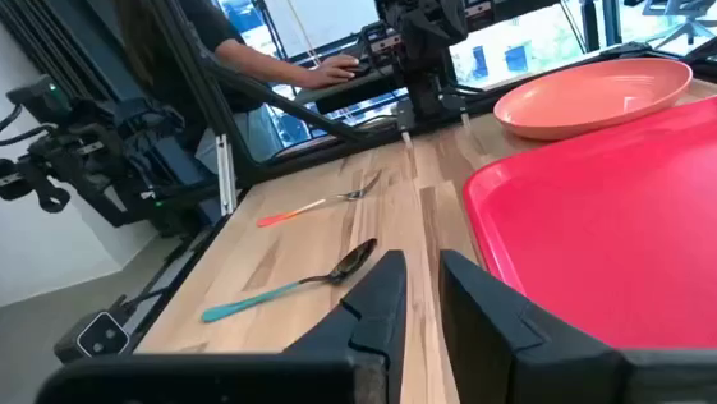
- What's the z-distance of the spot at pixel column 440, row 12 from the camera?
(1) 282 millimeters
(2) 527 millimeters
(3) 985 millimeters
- 2
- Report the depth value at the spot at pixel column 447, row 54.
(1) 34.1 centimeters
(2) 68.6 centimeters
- 2
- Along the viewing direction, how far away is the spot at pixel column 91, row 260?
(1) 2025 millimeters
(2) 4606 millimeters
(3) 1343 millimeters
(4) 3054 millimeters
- 4
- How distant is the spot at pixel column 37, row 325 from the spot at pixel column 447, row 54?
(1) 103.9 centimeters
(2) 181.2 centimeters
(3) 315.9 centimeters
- 3
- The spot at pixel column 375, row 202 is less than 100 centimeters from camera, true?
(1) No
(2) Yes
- 2
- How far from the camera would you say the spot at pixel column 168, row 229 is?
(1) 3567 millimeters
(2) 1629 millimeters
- 1
